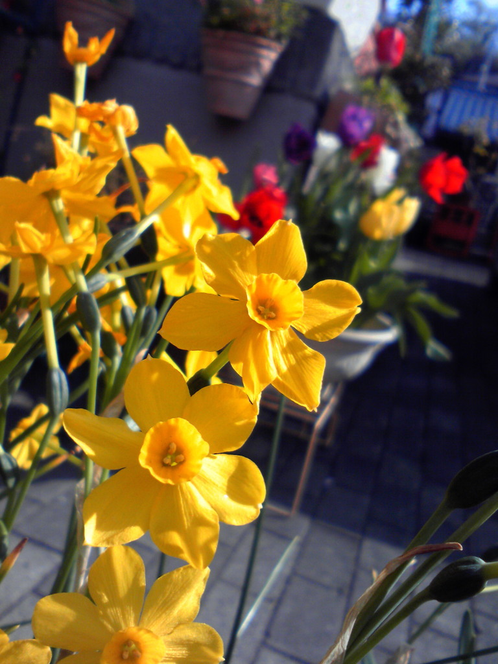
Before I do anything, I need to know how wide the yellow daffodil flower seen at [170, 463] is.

I'd estimate 47 mm.

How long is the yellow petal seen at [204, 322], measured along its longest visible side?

23 mm, roughly.

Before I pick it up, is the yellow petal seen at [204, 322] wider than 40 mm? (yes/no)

no

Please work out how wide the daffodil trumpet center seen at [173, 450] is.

Around 16 mm across.

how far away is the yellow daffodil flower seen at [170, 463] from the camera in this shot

The yellow daffodil flower seen at [170, 463] sits about 216 mm away.

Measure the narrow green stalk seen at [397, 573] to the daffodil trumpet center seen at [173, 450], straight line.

~65 mm

